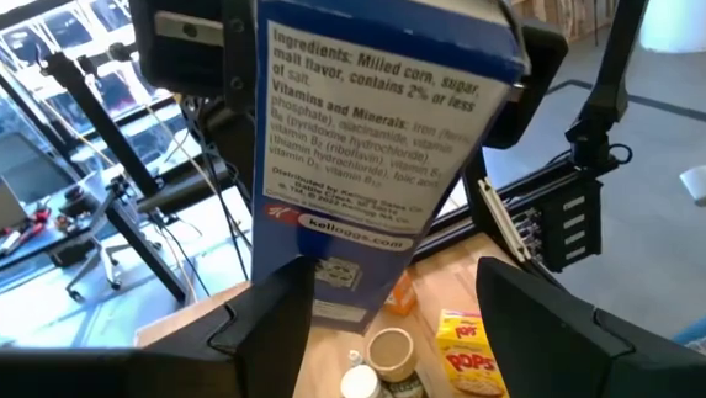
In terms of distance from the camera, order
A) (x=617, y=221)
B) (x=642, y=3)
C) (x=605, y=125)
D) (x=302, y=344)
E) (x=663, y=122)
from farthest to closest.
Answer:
(x=663, y=122) → (x=617, y=221) → (x=605, y=125) → (x=642, y=3) → (x=302, y=344)

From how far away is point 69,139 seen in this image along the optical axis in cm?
312.1

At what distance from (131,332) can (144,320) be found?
3.57 inches

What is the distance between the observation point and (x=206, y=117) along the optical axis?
487mm

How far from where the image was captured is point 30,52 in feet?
9.433

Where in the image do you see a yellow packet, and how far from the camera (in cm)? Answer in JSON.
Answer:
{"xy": [471, 355], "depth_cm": 45.7}

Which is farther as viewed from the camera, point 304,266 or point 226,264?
point 226,264

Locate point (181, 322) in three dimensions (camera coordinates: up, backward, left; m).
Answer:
(-0.264, -0.850, 0.367)

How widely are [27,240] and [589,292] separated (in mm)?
2396

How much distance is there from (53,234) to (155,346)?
2.149 metres

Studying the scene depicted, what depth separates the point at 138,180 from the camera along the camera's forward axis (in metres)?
1.099

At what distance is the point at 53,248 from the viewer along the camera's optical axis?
1.702 metres

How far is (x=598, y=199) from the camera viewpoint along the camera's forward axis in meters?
0.764

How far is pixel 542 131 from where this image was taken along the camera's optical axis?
8.031ft

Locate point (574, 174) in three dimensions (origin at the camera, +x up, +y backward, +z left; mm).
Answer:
(47, -755, -424)

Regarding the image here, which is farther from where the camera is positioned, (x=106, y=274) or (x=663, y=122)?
(x=106, y=274)

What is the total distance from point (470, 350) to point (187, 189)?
87.5cm

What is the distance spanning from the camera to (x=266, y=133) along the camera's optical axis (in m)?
0.080
